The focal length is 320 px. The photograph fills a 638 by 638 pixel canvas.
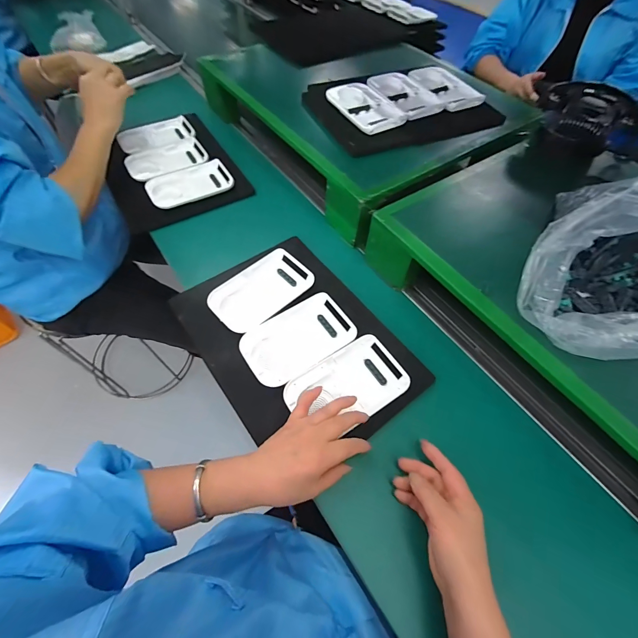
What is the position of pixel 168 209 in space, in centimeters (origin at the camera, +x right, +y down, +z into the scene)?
(-27.8, -20.2, 58.8)

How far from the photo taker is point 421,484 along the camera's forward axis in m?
0.341

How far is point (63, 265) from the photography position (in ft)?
2.120

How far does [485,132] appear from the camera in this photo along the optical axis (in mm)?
622

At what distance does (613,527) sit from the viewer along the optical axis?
393 mm

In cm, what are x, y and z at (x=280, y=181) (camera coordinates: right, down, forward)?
(-7.9, -28.5, 66.3)

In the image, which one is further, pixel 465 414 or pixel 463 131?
pixel 463 131

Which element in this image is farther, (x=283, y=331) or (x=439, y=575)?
(x=283, y=331)

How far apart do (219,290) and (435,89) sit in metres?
0.616

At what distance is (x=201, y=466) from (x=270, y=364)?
0.150 m

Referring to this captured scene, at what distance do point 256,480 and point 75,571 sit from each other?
15.1cm

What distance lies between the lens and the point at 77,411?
3.674 ft

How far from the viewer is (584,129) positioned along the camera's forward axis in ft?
1.806

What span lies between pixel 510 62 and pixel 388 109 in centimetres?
73.5

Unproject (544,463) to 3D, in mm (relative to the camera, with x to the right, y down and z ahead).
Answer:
(314, 201, 445)

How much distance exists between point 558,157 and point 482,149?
5.72 inches

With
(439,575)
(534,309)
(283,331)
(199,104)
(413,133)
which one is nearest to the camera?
(439,575)

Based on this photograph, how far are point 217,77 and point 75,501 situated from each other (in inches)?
30.91

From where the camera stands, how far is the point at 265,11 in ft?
4.079

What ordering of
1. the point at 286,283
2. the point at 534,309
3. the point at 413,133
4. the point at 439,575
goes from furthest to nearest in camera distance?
the point at 413,133, the point at 286,283, the point at 534,309, the point at 439,575

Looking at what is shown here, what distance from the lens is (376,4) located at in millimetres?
953

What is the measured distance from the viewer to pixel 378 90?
2.107 feet

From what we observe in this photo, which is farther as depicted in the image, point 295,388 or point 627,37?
point 627,37
